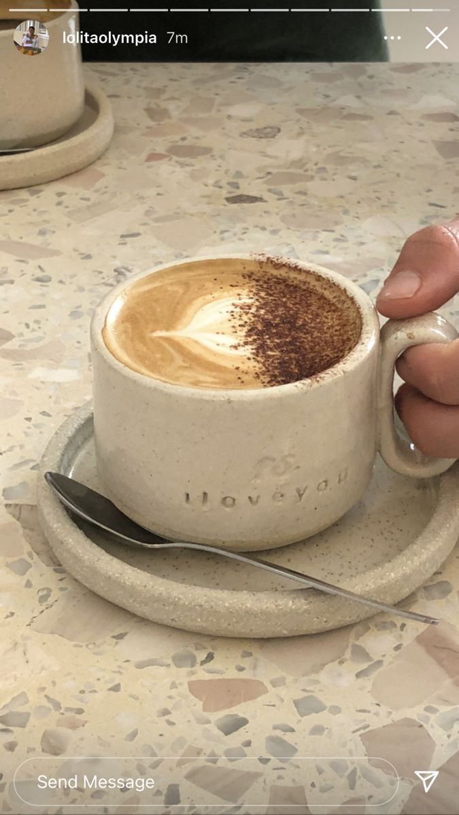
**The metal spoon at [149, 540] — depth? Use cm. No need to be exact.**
Looks like 48 centimetres.

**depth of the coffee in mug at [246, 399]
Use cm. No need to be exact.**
Maybe 44 centimetres.

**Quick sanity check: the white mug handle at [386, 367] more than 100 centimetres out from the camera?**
No

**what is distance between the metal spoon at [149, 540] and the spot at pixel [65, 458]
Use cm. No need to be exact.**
Around 6 centimetres, point to point.

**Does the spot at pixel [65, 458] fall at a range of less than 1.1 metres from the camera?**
Yes

